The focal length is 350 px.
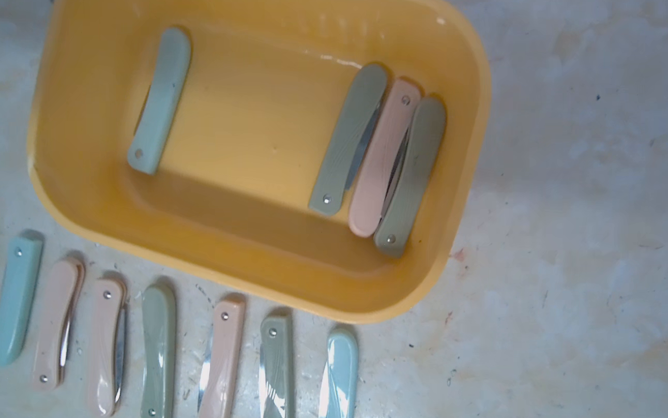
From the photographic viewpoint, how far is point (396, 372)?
241 mm

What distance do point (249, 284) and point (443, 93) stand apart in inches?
6.26

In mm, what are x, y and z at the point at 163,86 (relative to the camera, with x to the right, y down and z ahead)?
(-117, -77, 245)

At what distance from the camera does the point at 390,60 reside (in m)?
0.230

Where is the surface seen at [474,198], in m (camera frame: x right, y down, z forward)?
(0.097, -0.006, 0.237)

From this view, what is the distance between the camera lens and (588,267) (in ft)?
0.749

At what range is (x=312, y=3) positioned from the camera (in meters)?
0.208

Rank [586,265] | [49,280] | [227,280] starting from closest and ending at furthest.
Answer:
[227,280] < [586,265] < [49,280]

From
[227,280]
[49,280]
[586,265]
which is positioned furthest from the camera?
[49,280]

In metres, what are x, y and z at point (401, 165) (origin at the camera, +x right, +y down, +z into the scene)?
(0.045, -0.026, 0.229)

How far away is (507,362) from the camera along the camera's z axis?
0.233m

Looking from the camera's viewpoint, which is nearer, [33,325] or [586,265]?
[586,265]

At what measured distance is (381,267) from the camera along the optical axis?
236 millimetres

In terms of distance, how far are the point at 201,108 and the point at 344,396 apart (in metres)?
0.214

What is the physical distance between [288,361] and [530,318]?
169mm

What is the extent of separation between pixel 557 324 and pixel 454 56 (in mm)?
177

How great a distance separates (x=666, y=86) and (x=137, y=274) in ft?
1.254

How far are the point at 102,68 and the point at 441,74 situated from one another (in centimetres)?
21.1

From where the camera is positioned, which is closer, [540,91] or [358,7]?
[358,7]

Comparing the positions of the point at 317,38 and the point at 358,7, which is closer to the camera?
the point at 358,7

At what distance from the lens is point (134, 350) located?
0.258 meters

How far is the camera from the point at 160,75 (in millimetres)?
245

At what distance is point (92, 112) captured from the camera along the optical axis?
227 mm
